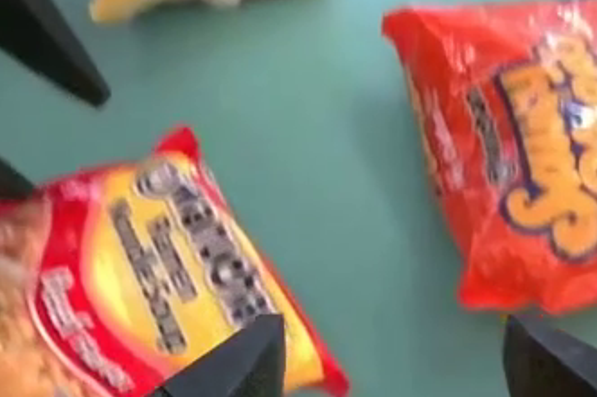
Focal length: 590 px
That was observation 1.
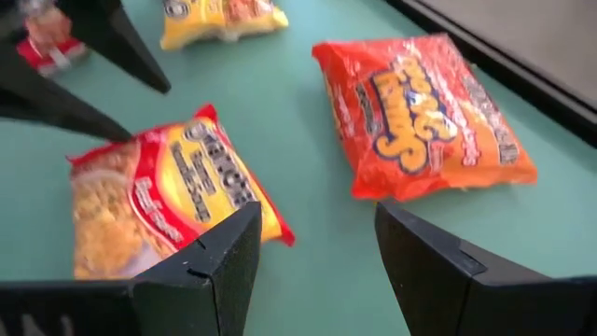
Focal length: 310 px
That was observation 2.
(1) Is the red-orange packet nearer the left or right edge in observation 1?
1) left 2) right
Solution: 2
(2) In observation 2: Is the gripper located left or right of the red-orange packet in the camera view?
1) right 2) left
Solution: 2
